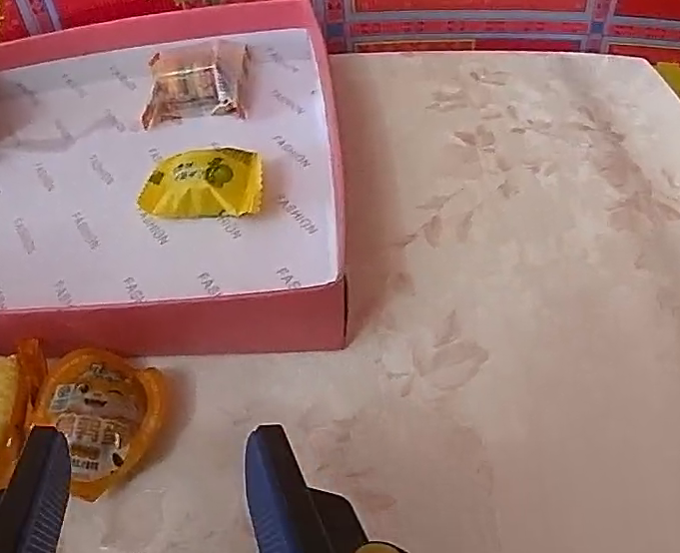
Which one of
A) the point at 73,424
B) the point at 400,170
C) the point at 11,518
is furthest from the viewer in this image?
the point at 400,170

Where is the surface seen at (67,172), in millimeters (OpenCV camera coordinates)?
(-114, -46, 240)

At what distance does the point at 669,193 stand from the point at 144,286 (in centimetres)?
20.7

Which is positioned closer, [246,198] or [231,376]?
[231,376]

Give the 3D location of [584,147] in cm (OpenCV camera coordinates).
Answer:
(10.6, -5.2, 24.1)

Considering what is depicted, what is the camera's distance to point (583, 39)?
12.00 inches

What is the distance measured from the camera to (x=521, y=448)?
0.16 m

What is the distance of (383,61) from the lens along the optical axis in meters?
0.29

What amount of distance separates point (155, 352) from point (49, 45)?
189 mm

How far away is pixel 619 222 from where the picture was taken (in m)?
0.21

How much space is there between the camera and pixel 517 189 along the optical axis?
0.740 feet

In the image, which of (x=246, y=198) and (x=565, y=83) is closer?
(x=246, y=198)

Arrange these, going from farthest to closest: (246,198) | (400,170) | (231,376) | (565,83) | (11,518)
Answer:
1. (565,83)
2. (400,170)
3. (246,198)
4. (231,376)
5. (11,518)

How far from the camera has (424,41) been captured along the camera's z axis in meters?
0.30

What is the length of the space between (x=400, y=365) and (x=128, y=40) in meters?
0.21

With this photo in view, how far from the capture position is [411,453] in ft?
0.54

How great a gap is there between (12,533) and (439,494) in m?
0.11

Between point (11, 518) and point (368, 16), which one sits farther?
point (368, 16)

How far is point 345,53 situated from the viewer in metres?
0.30

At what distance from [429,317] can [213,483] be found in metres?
0.08

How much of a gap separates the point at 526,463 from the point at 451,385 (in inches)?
1.27

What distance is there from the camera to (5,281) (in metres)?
0.20

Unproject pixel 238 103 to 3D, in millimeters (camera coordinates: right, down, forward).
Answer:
(-43, -77, 263)
